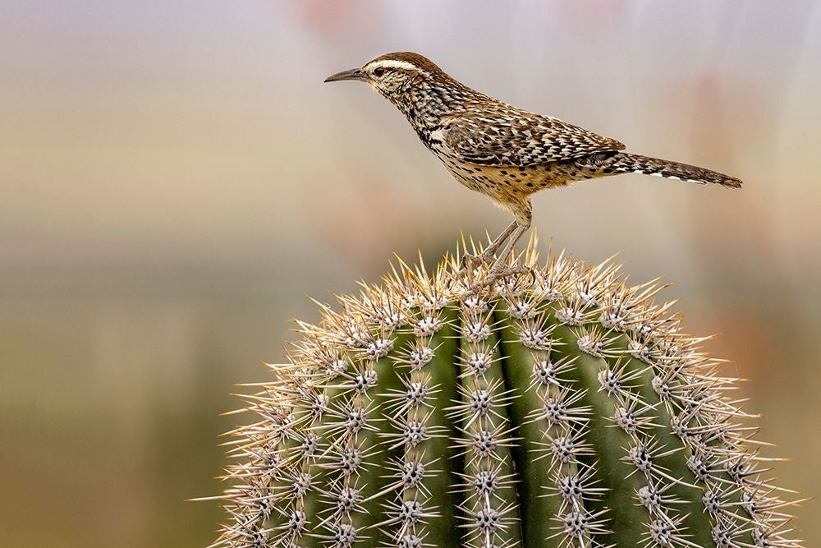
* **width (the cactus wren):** 71 millimeters
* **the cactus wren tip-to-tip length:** 190 millimeters
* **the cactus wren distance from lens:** 571 millimeters
